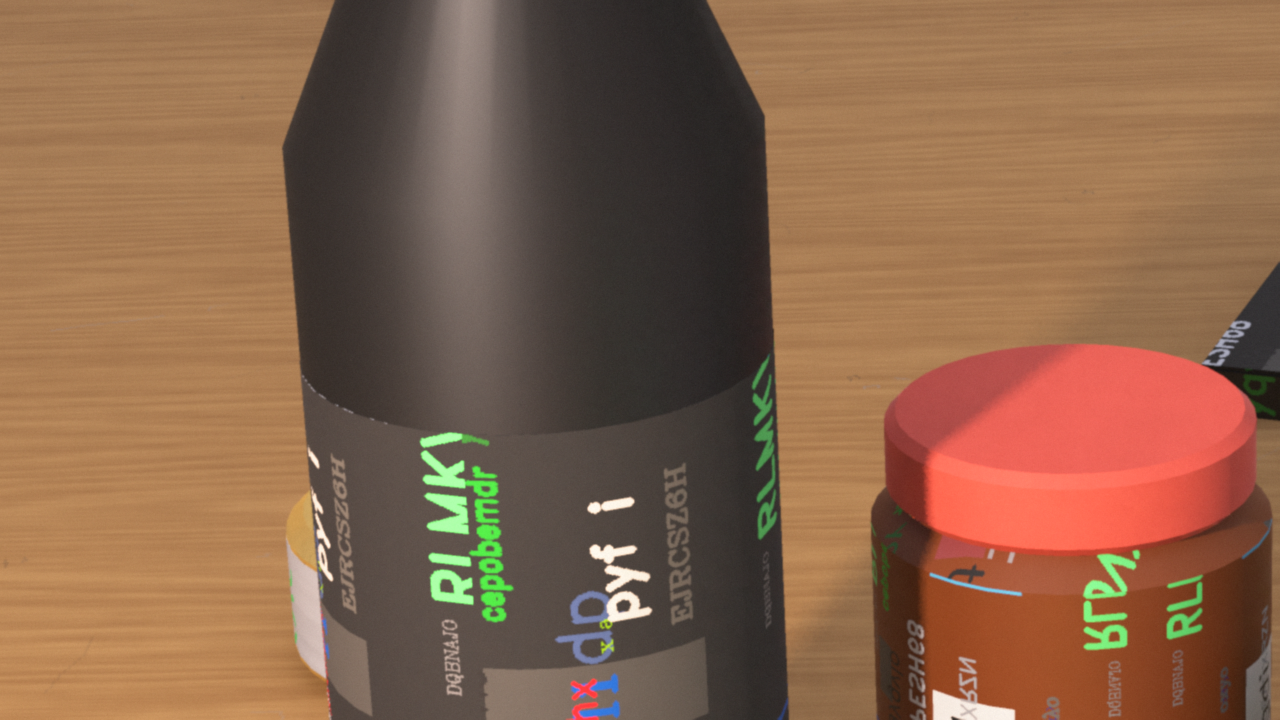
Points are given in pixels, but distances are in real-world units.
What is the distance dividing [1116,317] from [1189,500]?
390 mm

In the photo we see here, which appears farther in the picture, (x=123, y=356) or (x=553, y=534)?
(x=123, y=356)

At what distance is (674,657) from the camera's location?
63.8 cm

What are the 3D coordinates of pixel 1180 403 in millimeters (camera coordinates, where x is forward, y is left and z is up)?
(710, -94, -8)

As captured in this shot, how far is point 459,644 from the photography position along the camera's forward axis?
634mm

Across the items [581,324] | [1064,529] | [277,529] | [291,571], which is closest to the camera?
[581,324]

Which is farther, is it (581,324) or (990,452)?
(990,452)

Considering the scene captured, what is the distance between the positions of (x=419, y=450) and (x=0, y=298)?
0.528 m

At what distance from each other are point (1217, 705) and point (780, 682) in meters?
0.086

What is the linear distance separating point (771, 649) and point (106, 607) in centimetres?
31.0

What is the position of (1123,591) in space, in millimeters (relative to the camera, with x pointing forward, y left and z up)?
(686, -81, -39)

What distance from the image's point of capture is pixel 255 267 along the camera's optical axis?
1.144 metres

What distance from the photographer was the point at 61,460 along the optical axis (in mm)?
1017

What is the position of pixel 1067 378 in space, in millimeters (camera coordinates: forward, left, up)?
(723, -76, -3)

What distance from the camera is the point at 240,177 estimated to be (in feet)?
4.003

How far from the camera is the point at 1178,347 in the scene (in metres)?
1.052

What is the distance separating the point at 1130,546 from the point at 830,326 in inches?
15.57

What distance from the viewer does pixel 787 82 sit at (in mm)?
1282

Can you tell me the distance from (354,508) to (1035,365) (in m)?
0.150

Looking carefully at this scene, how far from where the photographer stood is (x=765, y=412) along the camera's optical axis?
645 millimetres

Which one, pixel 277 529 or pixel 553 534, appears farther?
pixel 277 529

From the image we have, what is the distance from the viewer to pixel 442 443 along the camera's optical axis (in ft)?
2.039

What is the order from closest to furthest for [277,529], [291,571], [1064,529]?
[1064,529] < [291,571] < [277,529]
